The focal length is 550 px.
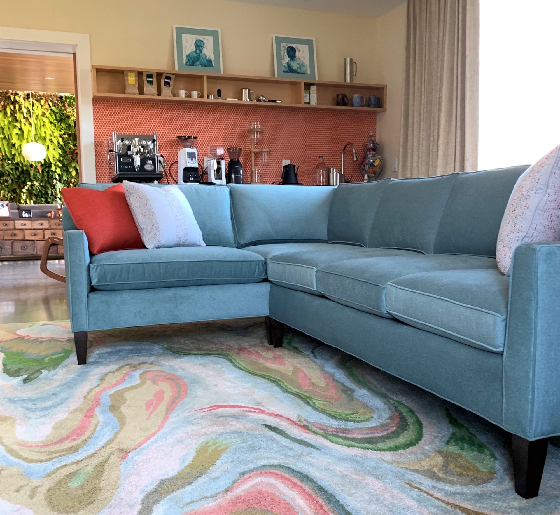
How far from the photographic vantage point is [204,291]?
2537 mm

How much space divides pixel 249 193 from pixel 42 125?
23.5ft

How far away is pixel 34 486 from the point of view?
4.32 ft

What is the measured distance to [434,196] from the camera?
252 cm

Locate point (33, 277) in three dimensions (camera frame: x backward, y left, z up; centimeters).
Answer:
(-568, 252, -21)

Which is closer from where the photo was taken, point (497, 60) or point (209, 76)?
point (497, 60)

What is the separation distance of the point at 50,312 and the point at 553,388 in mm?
3206

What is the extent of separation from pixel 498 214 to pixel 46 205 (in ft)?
26.4

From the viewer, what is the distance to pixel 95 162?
494cm

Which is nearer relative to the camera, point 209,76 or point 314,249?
point 314,249

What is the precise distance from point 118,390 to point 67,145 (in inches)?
327

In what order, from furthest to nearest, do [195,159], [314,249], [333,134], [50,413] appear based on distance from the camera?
[333,134], [195,159], [314,249], [50,413]

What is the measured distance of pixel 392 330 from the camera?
1.76 meters

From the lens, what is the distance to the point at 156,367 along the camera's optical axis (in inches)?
90.1

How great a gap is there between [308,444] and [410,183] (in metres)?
1.59

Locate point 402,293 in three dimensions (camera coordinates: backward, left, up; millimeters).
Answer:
(-1676, -370, -109)

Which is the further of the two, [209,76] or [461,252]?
[209,76]

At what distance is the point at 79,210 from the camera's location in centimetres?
265

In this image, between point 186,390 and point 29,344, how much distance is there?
118 centimetres

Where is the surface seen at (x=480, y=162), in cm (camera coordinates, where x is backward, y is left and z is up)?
(-425, -154, 73)

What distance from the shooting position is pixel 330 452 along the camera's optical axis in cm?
148

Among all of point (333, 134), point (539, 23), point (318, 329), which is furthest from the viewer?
point (333, 134)

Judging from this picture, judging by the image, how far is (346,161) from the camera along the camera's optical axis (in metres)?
5.76
